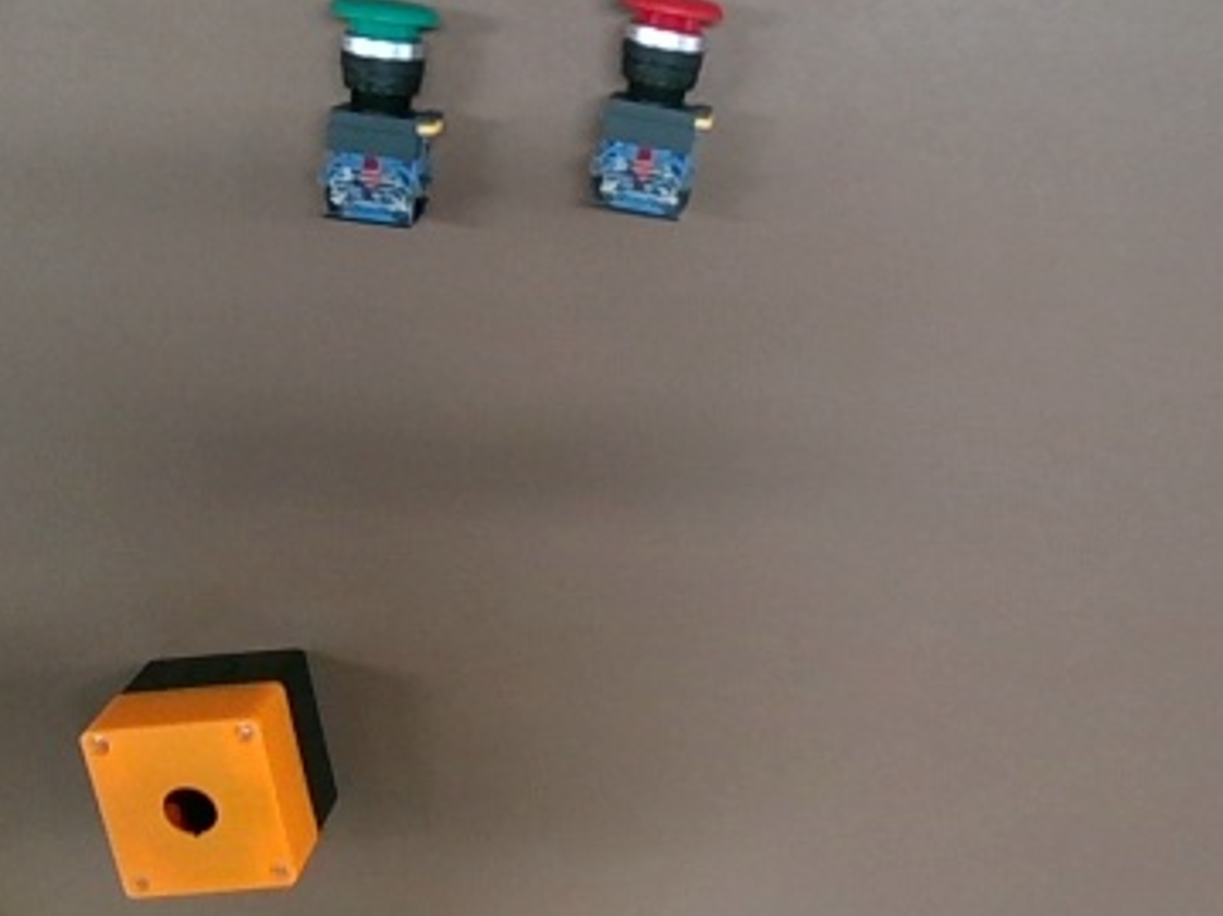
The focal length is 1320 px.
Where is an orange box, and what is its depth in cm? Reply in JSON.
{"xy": [212, 781], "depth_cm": 52.2}
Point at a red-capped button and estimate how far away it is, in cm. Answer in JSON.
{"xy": [659, 97], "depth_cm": 48.1}
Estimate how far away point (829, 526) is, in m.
0.56
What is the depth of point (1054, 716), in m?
0.58
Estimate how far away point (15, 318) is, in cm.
52.3
